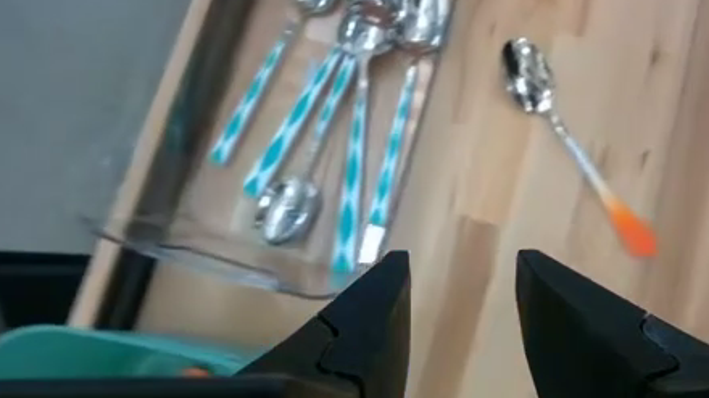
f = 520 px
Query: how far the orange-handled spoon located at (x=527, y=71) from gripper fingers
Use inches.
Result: That's about 10.6 inches.
